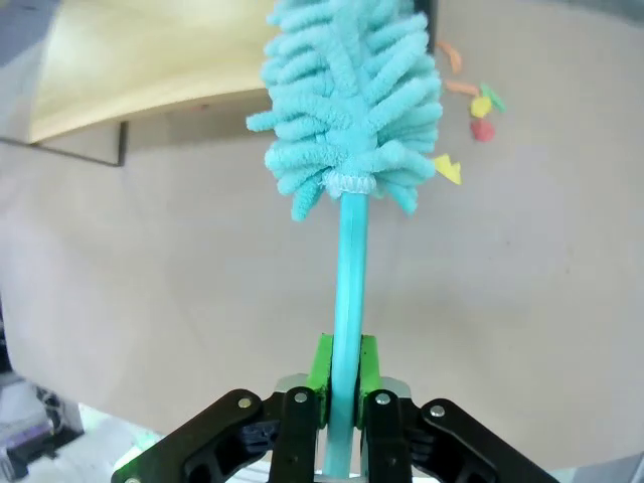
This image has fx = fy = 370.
Prompt: Answer this for the image: the spot at pixel [152, 63] closer to the camera than the spot at pixel [398, 327]? (Y/N)
Response: Y.

Prompt: Tell me the distance between the spot at pixel [62, 290] and the spot at pixel [152, 63]. No need to be exact. Use a full sentence.
Response: A straight line from the spot at pixel [62, 290] to the spot at pixel [152, 63] would be 505mm long.

Prompt: What's the range from the camera to the spot at pixel [62, 290]? No need to be exact. Use a full sentence.
Response: The z-distance from the camera to the spot at pixel [62, 290] is 573mm.

Prompt: I want the one farther from the camera, the spot at pixel [93, 396] or the spot at pixel [376, 78]. Use a full sentence.
Response: Of the spot at pixel [93, 396] and the spot at pixel [376, 78], the more distant from the viewpoint is the spot at pixel [93, 396].

Prompt: The spot at pixel [376, 78] to the spot at pixel [93, 396], how far? No need to be exact. Use a full sentence.
Response: The spot at pixel [376, 78] and the spot at pixel [93, 396] sit about 706mm from each other.

